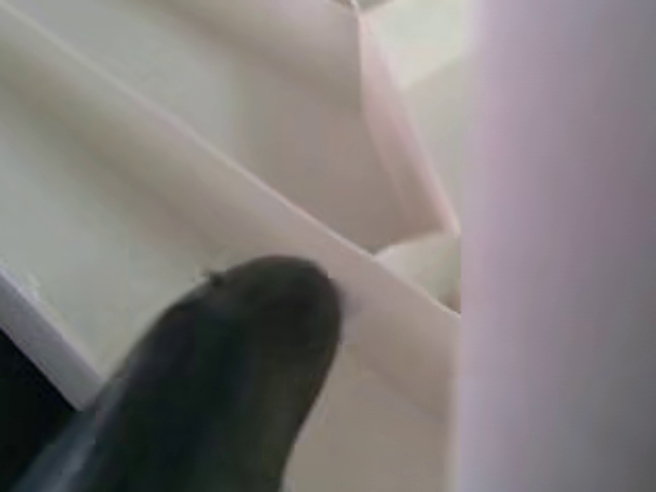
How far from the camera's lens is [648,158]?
60mm

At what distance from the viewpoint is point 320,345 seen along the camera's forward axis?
3.29 inches

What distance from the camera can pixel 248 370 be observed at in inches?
2.90

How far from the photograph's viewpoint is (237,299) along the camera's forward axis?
0.081 meters

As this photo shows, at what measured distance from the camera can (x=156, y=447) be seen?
6.6 cm

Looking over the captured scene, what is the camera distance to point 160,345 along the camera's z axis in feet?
0.247

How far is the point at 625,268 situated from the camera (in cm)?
6.3

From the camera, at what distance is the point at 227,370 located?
73 mm
